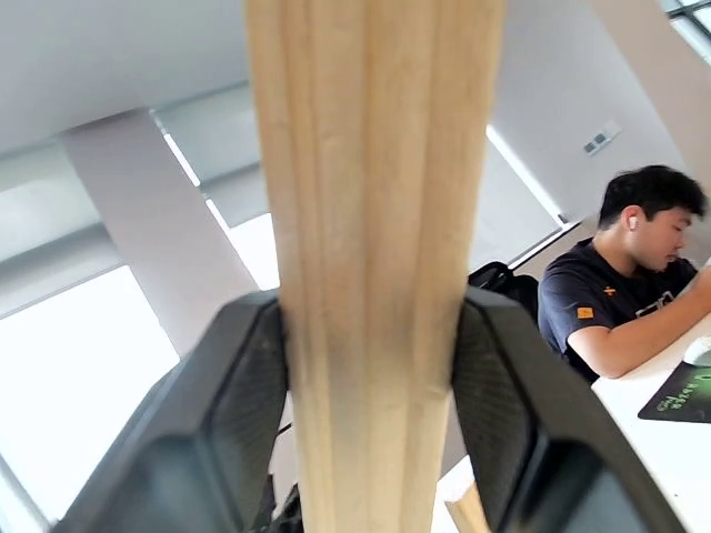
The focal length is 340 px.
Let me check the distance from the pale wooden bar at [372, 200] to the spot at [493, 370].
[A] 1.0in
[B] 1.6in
[B] 1.6in
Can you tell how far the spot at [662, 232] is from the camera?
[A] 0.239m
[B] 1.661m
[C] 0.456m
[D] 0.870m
[D] 0.870m
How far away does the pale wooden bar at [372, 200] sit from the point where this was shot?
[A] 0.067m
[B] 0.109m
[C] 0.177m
[A] 0.067m
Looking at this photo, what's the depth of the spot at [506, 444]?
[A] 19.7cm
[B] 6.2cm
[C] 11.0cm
[B] 6.2cm
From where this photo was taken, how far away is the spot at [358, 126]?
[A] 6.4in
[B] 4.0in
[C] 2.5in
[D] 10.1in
[C] 2.5in
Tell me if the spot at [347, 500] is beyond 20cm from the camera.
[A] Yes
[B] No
[B] No
